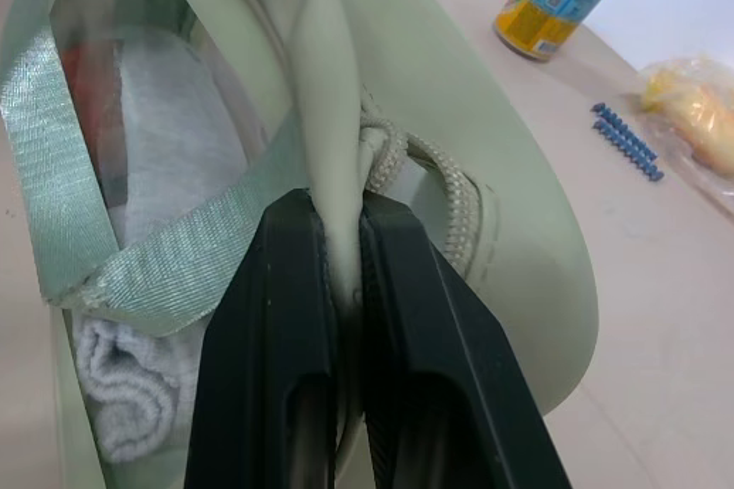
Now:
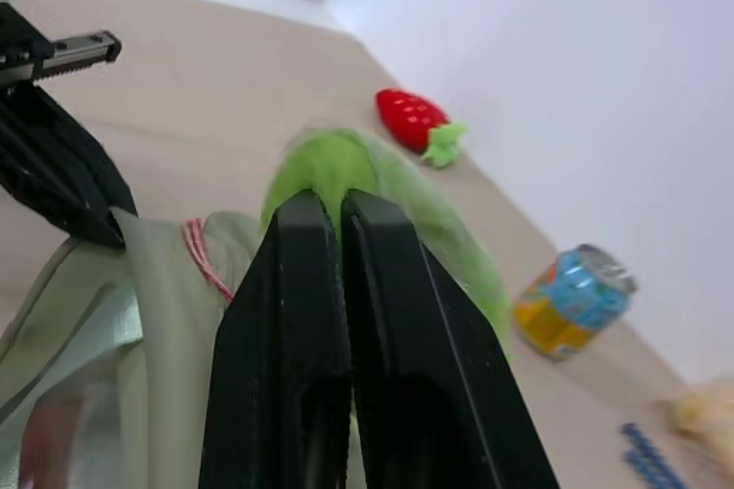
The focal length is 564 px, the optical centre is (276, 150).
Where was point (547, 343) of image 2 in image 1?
[528, 43]
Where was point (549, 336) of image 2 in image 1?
[529, 36]
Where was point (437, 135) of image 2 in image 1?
out of view
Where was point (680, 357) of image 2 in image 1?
[650, 60]
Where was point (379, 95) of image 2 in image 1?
out of view
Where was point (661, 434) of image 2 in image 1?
[626, 112]
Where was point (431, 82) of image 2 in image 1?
out of view
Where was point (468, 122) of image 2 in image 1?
out of view
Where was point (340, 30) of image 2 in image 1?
out of view
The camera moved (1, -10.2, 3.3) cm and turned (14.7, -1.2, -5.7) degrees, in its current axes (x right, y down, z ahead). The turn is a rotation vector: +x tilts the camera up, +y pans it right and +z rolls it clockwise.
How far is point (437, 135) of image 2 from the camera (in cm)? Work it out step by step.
Same point in image 1: out of view, so can't triangulate
Estimated depth ≈ 64.6 cm
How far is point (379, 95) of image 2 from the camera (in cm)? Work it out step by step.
Same point in image 1: out of view, so can't triangulate
Estimated depth ≈ 70.1 cm
